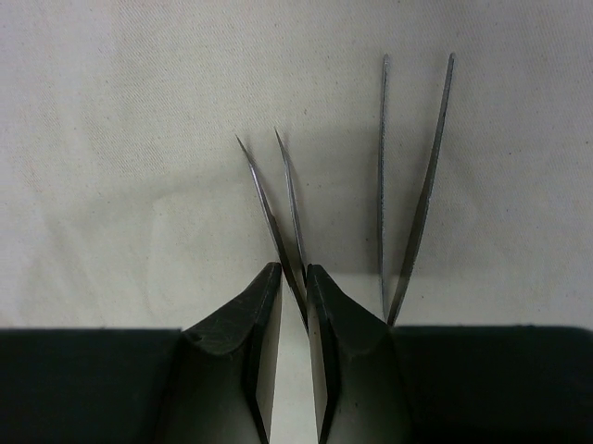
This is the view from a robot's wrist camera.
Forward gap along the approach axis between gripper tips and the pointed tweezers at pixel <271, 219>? roughly 1.3 centimeters
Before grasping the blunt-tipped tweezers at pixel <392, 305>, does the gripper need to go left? no
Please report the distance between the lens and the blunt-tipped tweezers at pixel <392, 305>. roughly 16.3 centimeters
